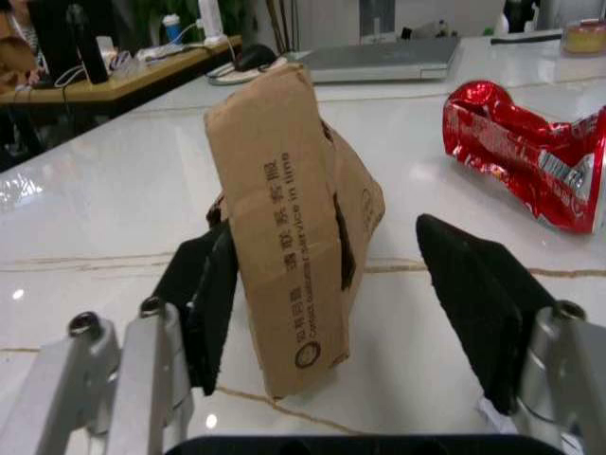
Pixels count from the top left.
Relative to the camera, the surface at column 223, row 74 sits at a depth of 74.0 centimetres.
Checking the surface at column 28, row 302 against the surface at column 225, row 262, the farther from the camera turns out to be the surface at column 28, row 302.
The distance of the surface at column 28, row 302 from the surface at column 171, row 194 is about 14.2 centimetres.
